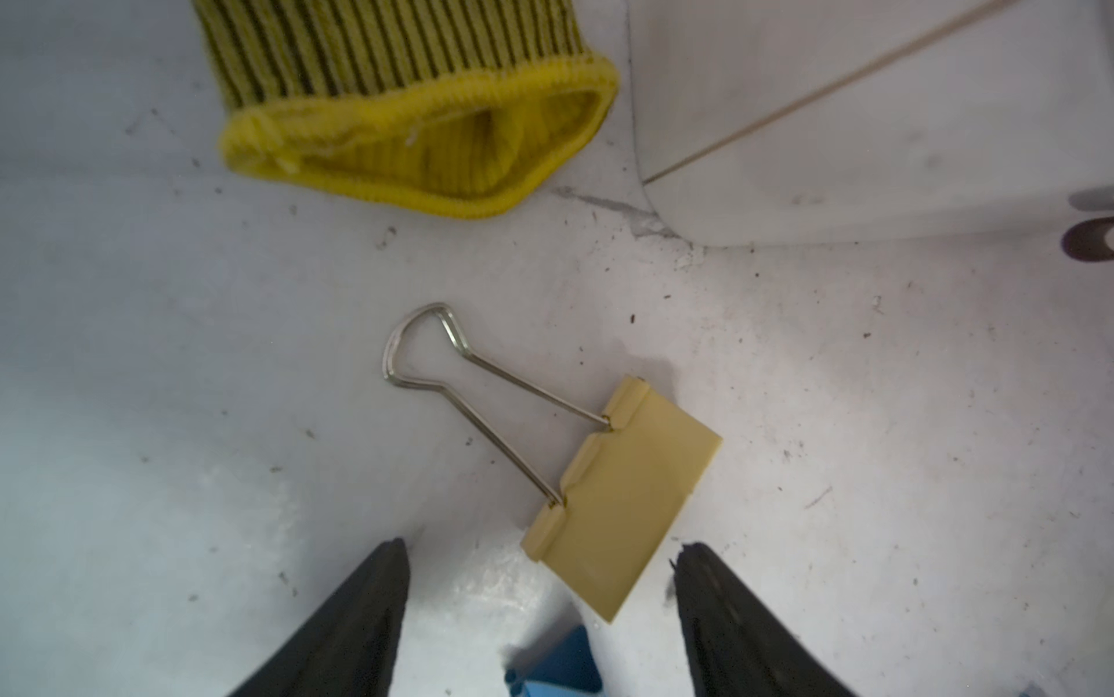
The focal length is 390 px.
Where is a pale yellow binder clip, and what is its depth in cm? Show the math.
Location: (597, 531)
Edges: (394, 330), (666, 531)
Size in the image = sqrt((666 - 394)^2 + (531 - 330)^2) = 338 px
Real size: about 8.2 cm
Distance = focal length * real size / size in the image = 390 * 8.2 / 338 = 9.5 cm
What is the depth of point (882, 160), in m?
0.058
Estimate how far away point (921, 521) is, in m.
0.156
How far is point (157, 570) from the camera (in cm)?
8.3
